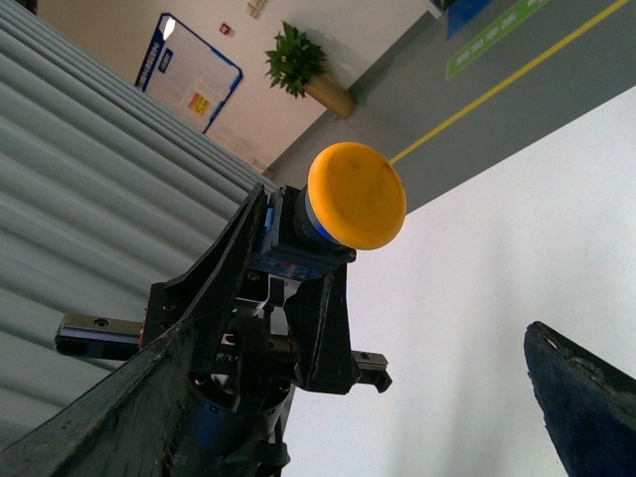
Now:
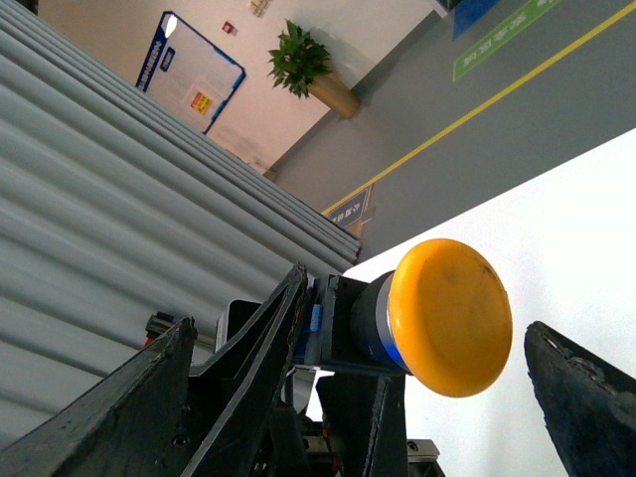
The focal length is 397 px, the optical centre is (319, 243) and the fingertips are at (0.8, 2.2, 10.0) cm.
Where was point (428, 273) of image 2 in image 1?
[336, 160]
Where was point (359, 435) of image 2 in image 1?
[311, 329]
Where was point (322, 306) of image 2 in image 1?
[274, 209]
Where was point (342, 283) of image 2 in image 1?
[288, 191]
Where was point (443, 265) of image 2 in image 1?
[349, 156]
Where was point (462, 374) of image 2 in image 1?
[362, 230]
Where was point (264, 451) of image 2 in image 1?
[236, 344]
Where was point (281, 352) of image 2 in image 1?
[243, 246]
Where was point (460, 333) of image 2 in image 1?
[361, 203]
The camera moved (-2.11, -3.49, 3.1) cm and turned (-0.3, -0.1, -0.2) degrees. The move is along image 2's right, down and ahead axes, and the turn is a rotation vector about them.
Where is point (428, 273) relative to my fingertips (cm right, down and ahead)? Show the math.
In image 1: (336, 160)
Lens distortion: small
Without the rotation = (336, 160) rotated by (0.3, 0.1, 0.2) degrees = (337, 158)
Disparity in y = 158 - 273 = -115 px
Pixels from centre = 158 - 243 = -85 px
Depth = (focal length * move down - pixels from centre * move ahead) / disparity = (397 * (-3.49) - (-85) * 3.1) / (-115) = (-1385.53 - (-263.5)) / (-115) = -1122.03 / (-115) = 9.8 cm
Right of the camera = (x - centre x) * depth / focal length = (428 - 319) * 9.8 / 397 = 2.7 cm
Down from the camera = (y - centre y) * depth / focal length = (273 - 243) * 9.8 / 397 = 0.7 cm
Offset = (right, down, depth) - fingertips = (2.7, 0.7, 9.8) - (0.8, 2.2, 10.0) = (1.9, -1.5, -0.2) cm
Between the fingers? maybe
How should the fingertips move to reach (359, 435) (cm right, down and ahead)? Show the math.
In image 1: (311, 329)
Lens distortion: small
Without the rotation = (311, 329) rotated by (0.3, 0.1, 0.2) degrees = (311, 327)
Disparity in y = 327 - 435 = -108 px
Pixels from centre = 327 - 243 = 84 px
Depth = (focal length * move down - pixels from centre * move ahead) / disparity = (397 * (-3.49) - 84 * 3.1) / (-108) = (-1385.53 - 260.4) / (-108) = -1645.93 / (-108) = 15.2 cm
Right of the camera = (x - centre x) * depth / focal length = (359 - 319) * 15.2 / 397 = 1.5 cm
Down from the camera = (y - centre y) * depth / focal length = (435 - 243) * 15.2 / 397 = 7.4 cm
Offset = (right, down, depth) - fingertips = (1.5, 7.4, 15.2) - (0.8, 2.2, 10.0) = (0.7, 5.2, 5.2) cm
Between the fingers? no
